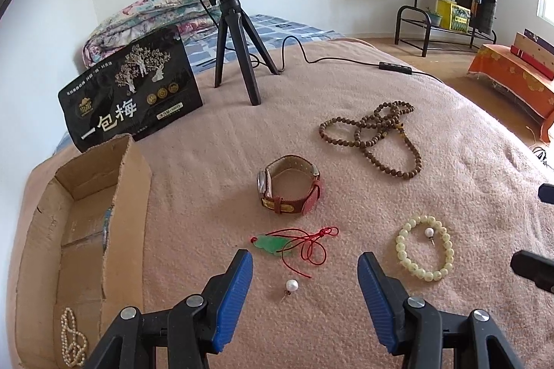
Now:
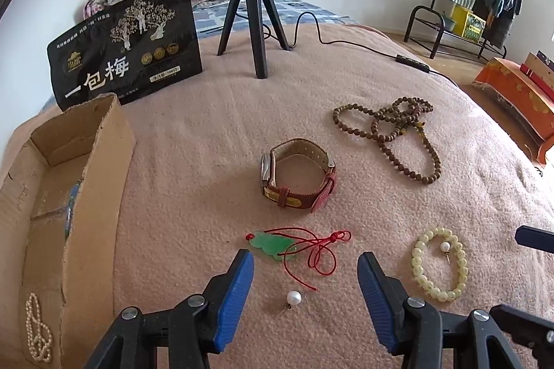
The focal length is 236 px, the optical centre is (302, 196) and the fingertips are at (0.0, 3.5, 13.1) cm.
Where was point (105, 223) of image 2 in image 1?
[133, 240]
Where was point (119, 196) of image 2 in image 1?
[143, 219]
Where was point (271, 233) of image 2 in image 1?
[271, 235]
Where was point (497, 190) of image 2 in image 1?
[483, 174]
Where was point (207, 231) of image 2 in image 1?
[219, 239]
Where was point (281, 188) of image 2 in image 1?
[275, 197]
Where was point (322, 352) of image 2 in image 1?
[319, 330]
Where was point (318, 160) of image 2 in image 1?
[307, 171]
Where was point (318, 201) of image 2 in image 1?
[307, 205]
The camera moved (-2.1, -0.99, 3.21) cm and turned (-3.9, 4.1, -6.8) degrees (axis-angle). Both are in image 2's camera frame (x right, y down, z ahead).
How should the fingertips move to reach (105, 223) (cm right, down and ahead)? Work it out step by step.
In image 1: (133, 240)
Lens distortion: large, but it mostly cancels out here
Without the rotation = (133, 240) rotated by (3.9, -4.1, 6.8) degrees = (104, 203)
Shift in y = 203 - 223 = -20 px
Pixels from centre = 203 - 196 = 7 px
Depth = (focal length * move down - pixels from centre * move ahead) / shift = (236 * (-0.99) - 7 * 3.21) / (-20) = (-233.64 - 22.47) / (-20) = -256.11 / (-20) = 12.8 cm
Right of the camera: about -14.7 cm
Down from the camera: about 2.0 cm
Offset = (right, down, depth) - fingertips = (-14.7, 2.0, 12.8) - (0.0, 3.5, 13.1) = (-14.7, -1.5, -0.3) cm
Between the fingers? no
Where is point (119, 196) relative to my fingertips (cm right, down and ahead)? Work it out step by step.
In image 1: (143, 219)
Lens distortion: large, but it mostly cancels out here
Without the rotation = (143, 219) rotated by (3.9, -4.1, 6.8) degrees = (117, 183)
Shift in y = 183 - 196 = -13 px
Pixels from centre = 183 - 196 = -13 px
Depth = (focal length * move down - pixels from centre * move ahead) / shift = (236 * (-0.99) - (-13) * 3.21) / (-13) = (-233.64 - (-41.73)) / (-13) = -191.91 / (-13) = 14.8 cm
Right of the camera: about -14.8 cm
Down from the camera: about 0.0 cm
Offset = (right, down, depth) - fingertips = (-14.8, 0.0, 14.8) - (0.0, 3.5, 13.1) = (-14.8, -3.5, 1.7) cm
Between the fingers? no
